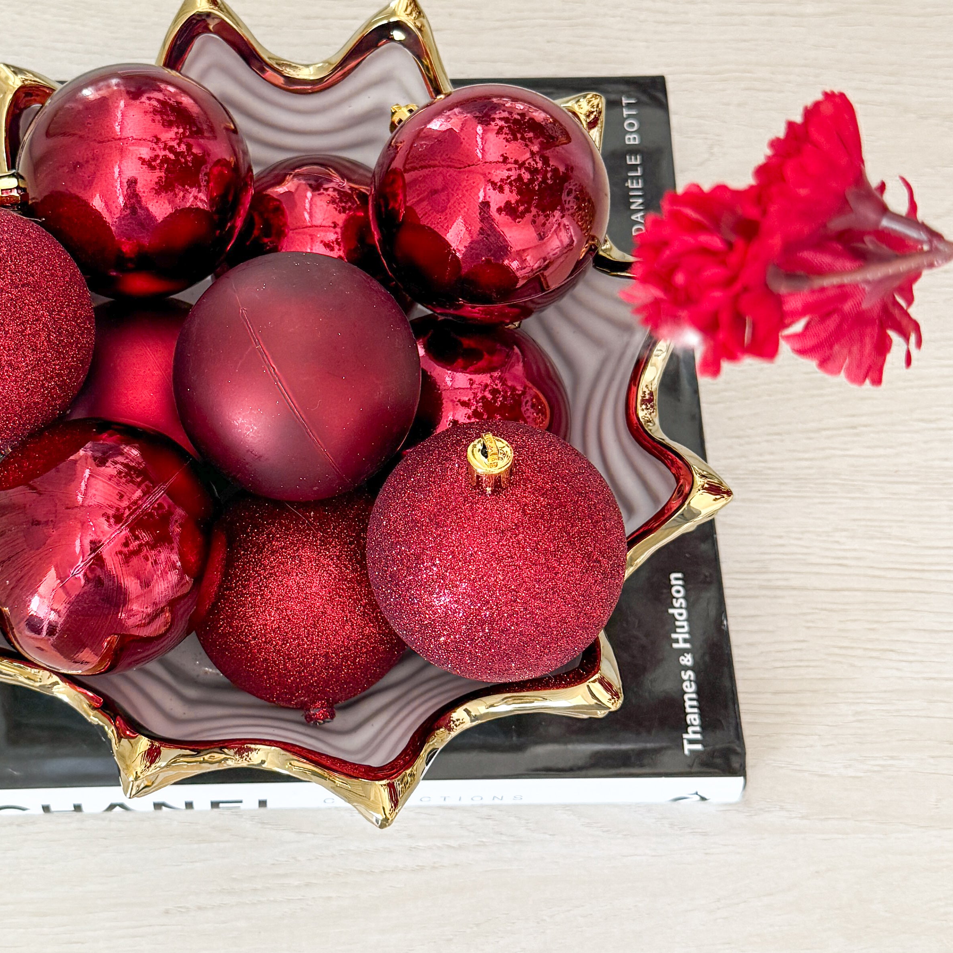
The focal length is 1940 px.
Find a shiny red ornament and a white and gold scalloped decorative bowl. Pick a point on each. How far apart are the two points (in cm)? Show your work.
Shiny red ornament: pixel (496, 553), depth ≈ 50.8 cm
White and gold scalloped decorative bowl: pixel (187, 686), depth ≈ 58.2 cm
Offset in the image plane ≈ 9.8 cm
Depth offset = 58.2 − 50.8 = 7.4 cm
Straight-line distance = √(offset in the image plane² + depth offset²) = √(9.8² + 7.4²) = 12.3 cm
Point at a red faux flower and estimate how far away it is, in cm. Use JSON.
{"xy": [784, 244], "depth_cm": 40.0}
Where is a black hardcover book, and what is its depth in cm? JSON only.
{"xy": [68, 757], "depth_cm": 63.7}
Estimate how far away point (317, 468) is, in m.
0.539
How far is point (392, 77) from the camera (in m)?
0.657
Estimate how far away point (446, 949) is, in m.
0.653
